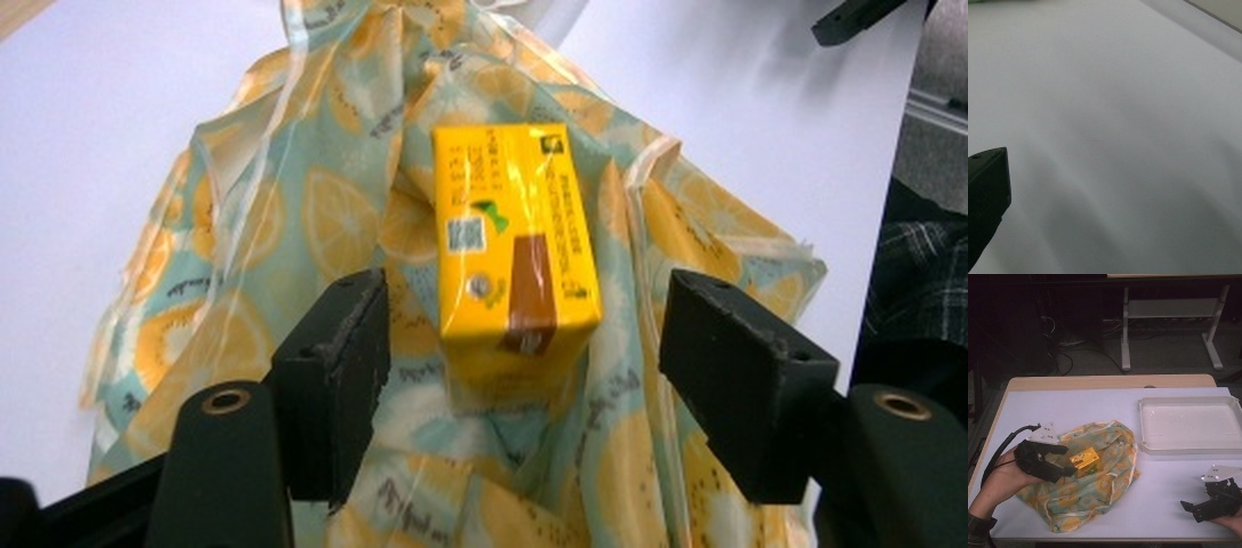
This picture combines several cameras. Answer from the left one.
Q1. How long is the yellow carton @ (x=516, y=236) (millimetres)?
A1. I make the yellow carton @ (x=516, y=236) about 81 mm.

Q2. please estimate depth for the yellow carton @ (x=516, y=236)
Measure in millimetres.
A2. About 142 mm.

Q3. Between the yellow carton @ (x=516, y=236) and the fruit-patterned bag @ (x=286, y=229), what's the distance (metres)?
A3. I'd say 0.074 m.

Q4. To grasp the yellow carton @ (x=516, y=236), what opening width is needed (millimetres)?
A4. Roughly 43 mm.

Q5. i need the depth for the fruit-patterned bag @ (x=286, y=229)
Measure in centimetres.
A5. 15.8 cm.

